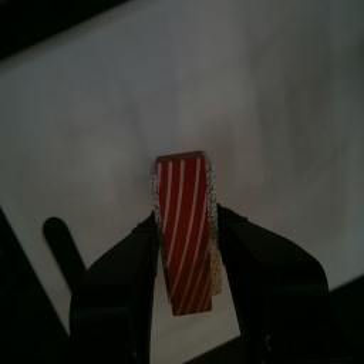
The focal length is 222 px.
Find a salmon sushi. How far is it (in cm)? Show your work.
Pixel: (185, 235)
Opposite edges: (159, 236), (216, 230)
Apparent size = √((216 − 159)² + (236 − 230)²) = 57 px
Real size ≈ 2.9 cm
Depth = focal length × real size / apparent size = 222 × 2.9 / 57 = 11.3 cm
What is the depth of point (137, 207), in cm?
20.3
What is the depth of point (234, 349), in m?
0.266
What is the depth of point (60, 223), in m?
0.199
